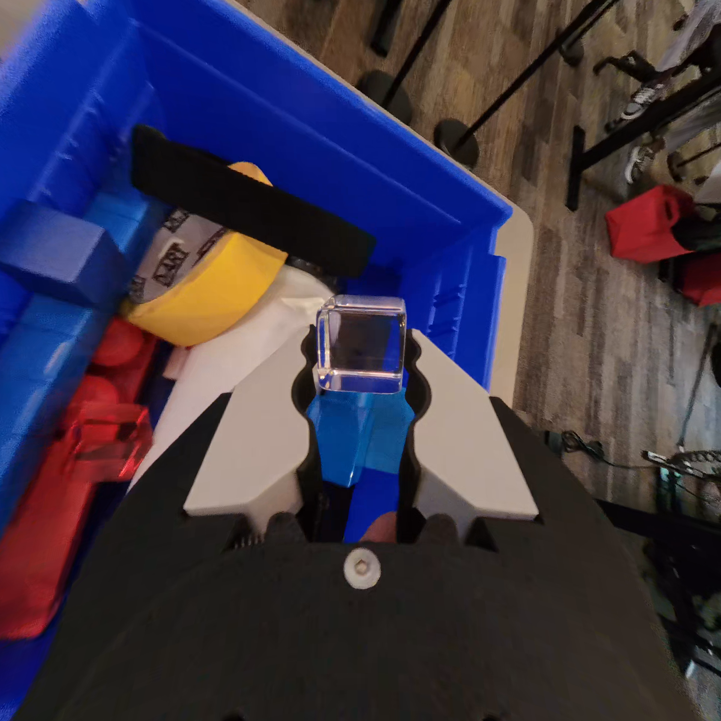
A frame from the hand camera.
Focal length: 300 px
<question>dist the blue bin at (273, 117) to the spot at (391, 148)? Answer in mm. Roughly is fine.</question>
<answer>Approx. 64 mm</answer>
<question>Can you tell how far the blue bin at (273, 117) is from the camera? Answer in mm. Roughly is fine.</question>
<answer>Approx. 158 mm</answer>
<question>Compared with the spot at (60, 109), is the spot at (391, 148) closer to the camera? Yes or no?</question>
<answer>No</answer>
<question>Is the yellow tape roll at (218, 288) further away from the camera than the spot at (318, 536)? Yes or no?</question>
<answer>No</answer>
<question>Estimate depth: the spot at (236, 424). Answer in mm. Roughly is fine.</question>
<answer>Approx. 82 mm</answer>
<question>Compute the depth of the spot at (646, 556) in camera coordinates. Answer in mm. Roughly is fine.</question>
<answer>Approx. 1680 mm</answer>
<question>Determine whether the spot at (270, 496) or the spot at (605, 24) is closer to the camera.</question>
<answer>The spot at (270, 496)</answer>
